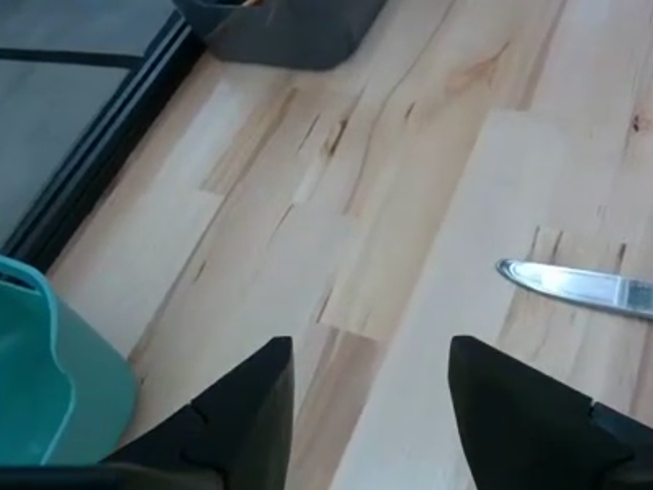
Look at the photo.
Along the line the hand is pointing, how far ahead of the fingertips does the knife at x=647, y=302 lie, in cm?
10.1
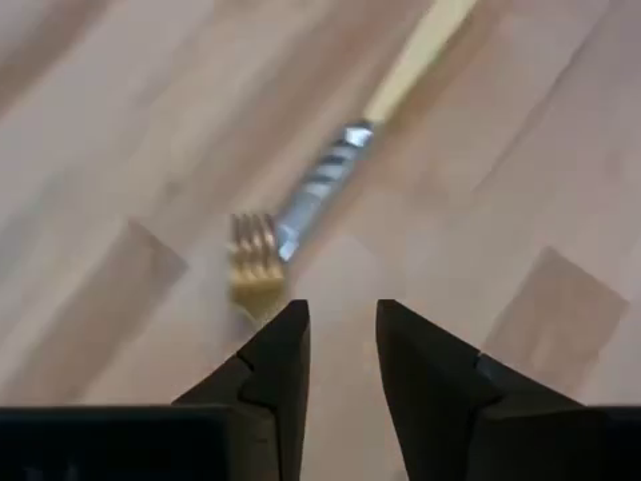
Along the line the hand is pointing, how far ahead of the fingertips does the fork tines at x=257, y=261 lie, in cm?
9.4
